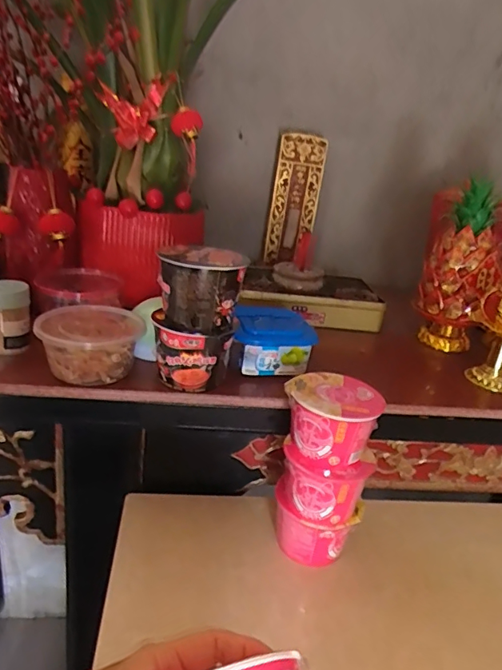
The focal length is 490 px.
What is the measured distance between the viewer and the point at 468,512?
67.8 centimetres

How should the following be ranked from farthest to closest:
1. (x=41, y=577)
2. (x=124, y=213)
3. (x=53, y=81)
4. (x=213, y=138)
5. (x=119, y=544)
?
(x=41, y=577), (x=213, y=138), (x=53, y=81), (x=124, y=213), (x=119, y=544)

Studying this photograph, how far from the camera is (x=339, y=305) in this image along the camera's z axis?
2.614ft

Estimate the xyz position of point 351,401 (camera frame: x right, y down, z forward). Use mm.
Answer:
(104, 69, 509)

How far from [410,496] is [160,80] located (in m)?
0.672

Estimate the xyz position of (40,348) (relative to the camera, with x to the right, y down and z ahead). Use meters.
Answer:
(-0.253, 0.016, 0.592)

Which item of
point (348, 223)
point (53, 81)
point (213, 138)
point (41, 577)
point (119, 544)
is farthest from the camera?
point (41, 577)

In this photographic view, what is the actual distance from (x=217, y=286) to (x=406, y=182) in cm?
72.5

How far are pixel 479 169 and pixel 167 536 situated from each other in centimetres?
95.8

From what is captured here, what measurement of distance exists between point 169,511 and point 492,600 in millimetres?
381

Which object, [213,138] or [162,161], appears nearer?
[162,161]

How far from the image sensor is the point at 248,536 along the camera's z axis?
58.9 centimetres

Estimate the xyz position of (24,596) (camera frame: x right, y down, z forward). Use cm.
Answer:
(-64.0, 73.7, 139.0)

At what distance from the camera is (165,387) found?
1.847 ft

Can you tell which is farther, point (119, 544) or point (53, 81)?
point (53, 81)

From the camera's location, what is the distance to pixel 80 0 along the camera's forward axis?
605 millimetres

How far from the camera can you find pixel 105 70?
2.242 ft

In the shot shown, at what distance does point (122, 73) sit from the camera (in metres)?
0.719

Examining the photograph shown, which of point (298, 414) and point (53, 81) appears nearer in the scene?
point (298, 414)

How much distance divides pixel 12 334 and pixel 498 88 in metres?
1.015

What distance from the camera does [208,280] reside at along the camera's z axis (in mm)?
502

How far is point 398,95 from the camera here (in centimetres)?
100.6
